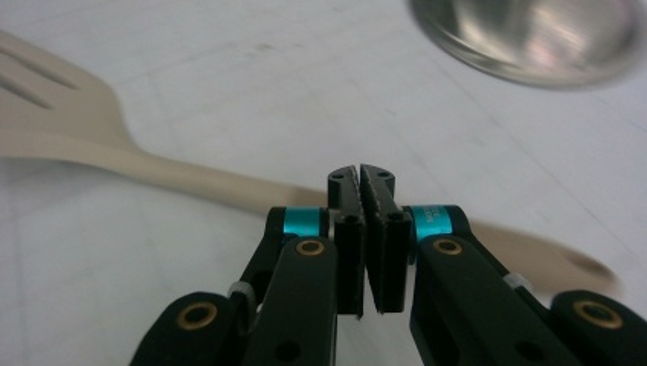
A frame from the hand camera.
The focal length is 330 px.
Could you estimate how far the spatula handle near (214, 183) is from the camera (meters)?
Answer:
About 0.139 meters.
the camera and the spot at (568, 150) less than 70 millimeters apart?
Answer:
Nope.
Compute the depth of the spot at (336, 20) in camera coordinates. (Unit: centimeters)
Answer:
About 20.3 centimeters.
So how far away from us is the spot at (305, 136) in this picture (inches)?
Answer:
About 6.2 inches.
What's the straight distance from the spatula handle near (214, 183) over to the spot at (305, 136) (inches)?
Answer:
About 1.9 inches.
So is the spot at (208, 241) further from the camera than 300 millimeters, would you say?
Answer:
Nope.
